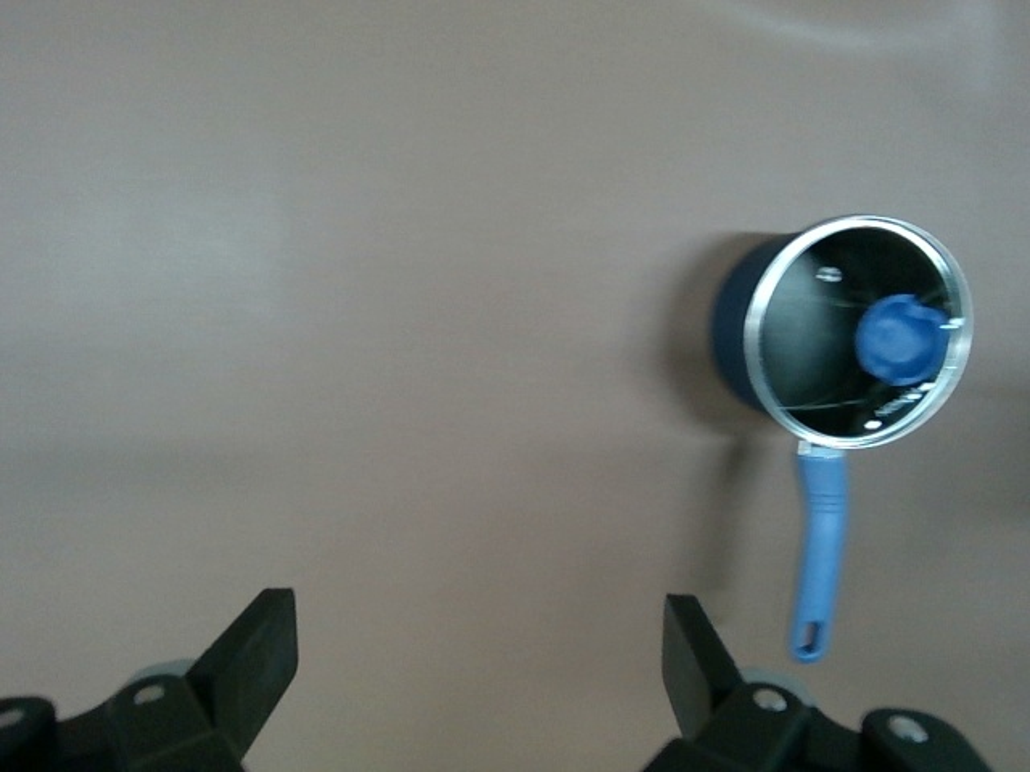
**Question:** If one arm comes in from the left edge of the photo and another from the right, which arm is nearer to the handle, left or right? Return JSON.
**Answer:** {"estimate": "right"}

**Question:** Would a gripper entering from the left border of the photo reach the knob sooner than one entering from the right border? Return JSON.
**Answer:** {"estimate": "no"}

